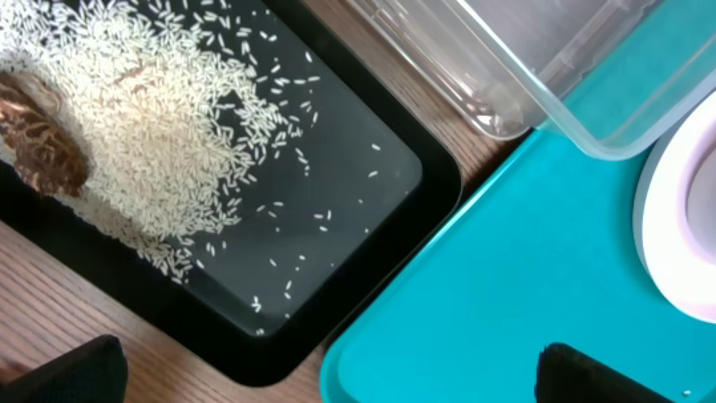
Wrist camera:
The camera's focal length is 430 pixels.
The spot at pixel column 129, row 287 — depth? Give it in m. Reply in plain English.
Estimated at 0.262 m.
At what distance from the camera does the spot at pixel column 377, row 92 appear? Give it in m. Reply in plain English.
The spot at pixel column 377, row 92 sits about 0.262 m away.
The spot at pixel column 113, row 186 — depth? Give it in m. Reply in plain English.
Roughly 0.250 m.
Checking: how far is the spot at pixel column 441, row 97 from my camera right now? Give it in m. Reply in plain English.
0.276 m or so.
In the actual world, the spot at pixel column 201, row 176 is how far from the spot at pixel column 129, row 287? Give it in m. Reply in plain English.
Close to 0.085 m.
